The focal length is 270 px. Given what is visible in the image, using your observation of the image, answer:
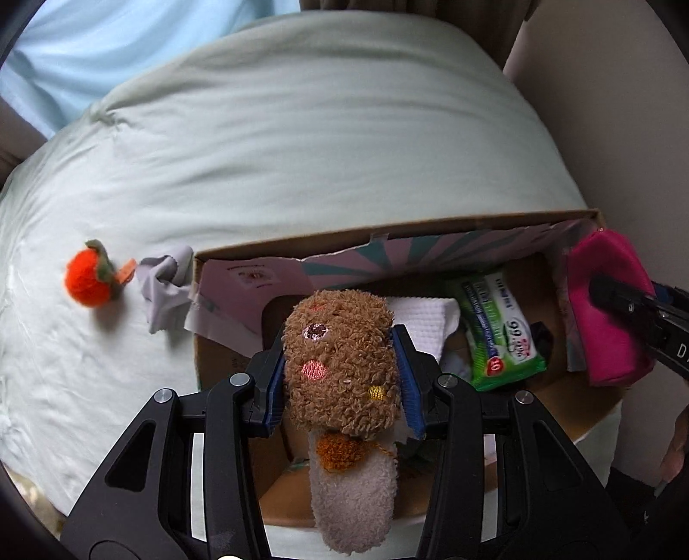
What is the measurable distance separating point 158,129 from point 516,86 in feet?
2.644

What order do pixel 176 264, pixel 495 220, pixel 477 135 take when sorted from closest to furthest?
pixel 495 220
pixel 176 264
pixel 477 135

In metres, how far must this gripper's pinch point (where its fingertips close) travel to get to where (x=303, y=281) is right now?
0.065

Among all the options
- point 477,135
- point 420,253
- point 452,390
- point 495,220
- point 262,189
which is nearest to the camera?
point 452,390

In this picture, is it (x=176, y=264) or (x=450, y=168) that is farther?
(x=450, y=168)

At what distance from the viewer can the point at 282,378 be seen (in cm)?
8.3

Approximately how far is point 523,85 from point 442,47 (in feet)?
1.023

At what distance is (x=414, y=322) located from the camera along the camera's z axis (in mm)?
157

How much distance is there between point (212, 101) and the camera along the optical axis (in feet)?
1.022

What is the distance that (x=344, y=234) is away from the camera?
14.2 centimetres

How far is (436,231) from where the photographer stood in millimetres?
149

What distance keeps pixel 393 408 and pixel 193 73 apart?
0.527m

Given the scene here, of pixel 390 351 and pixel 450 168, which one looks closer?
pixel 390 351

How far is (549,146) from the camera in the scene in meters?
0.287

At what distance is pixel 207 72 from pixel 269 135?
0.224 meters

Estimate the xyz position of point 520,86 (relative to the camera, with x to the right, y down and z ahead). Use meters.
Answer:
(0.453, -0.458, 0.455)

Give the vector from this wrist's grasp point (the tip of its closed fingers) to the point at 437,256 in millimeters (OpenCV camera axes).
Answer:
(66, -41, 50)

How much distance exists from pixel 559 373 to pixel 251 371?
0.287 metres

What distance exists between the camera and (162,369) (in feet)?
0.701

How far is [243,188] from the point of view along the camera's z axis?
265 millimetres

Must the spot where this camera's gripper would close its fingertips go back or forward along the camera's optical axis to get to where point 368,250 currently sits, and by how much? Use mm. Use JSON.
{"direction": "forward", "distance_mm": 25}

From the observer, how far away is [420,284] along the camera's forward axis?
227mm

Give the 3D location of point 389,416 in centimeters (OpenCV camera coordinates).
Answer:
(1.4, 5.0, 7.7)

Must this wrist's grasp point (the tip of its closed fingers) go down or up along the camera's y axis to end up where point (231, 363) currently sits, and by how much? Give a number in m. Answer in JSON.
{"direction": "down", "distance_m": 0.030}

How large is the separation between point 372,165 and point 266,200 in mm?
118

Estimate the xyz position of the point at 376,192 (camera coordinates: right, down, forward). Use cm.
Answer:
(3.2, -7.3, 26.2)

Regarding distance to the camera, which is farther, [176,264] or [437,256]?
[176,264]
